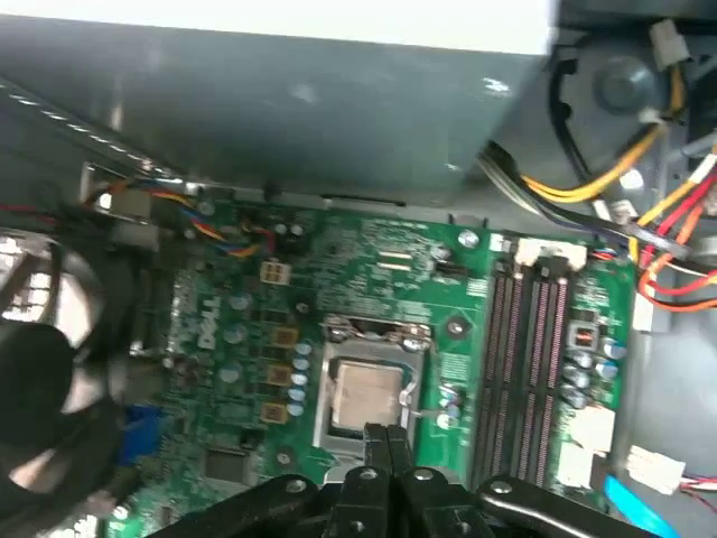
> Now determine: the black case fan at (45, 371) or the spot at pixel (326, 54), which is farther from the camera?
The black case fan at (45, 371)
> Tell me the distance from the viewpoint to the green motherboard at (370, 270).
Roughly 21.9 cm
> Is it the case that the cpu at (369, 392) is closer to the camera than the spot at pixel (95, 65)? True or false?
False
> From where this photo was taken, how far away is the spot at pixel (270, 499)?
Roughly 9.7 cm
> What's the front-to-back distance from the spot at pixel (73, 313) to the spot at pixel (584, 274), relative to the camera?
Roughly 4.7 cm
> How far are the spot at pixel (326, 54) and the green motherboard at (370, 270) from each other?
Roughly 14.2 cm
